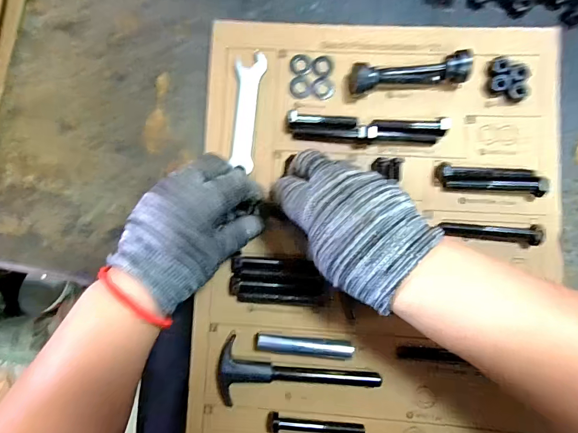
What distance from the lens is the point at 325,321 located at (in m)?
0.321

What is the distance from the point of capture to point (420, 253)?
235 mm

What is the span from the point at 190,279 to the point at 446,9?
13.15 inches

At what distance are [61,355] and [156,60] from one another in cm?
26.6

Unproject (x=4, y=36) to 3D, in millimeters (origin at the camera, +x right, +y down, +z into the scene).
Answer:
(-270, -170, 324)

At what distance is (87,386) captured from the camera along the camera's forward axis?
0.834 feet

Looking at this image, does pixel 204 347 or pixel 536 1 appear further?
pixel 536 1

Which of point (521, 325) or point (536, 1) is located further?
point (536, 1)

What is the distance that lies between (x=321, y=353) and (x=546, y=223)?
21.5 cm

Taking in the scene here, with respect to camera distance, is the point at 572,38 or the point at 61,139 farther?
the point at 572,38

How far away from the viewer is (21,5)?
331 mm

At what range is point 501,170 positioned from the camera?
0.345 meters

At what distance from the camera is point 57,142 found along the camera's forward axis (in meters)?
0.327

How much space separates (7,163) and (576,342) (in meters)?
0.448

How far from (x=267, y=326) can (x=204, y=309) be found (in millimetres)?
56

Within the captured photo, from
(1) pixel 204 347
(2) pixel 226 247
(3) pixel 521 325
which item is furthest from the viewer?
(1) pixel 204 347

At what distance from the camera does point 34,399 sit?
9.19 inches

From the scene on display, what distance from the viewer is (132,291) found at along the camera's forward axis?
0.243 metres

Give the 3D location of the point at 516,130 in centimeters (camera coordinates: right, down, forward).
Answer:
(19.2, -7.4, 35.1)

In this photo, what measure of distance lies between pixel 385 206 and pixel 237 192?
10.2 centimetres

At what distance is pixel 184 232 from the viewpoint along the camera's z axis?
9.76 inches

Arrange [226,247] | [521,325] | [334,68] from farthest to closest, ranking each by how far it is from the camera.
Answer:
1. [334,68]
2. [226,247]
3. [521,325]

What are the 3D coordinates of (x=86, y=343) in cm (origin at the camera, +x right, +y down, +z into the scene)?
(-14.8, 9.3, 25.5)
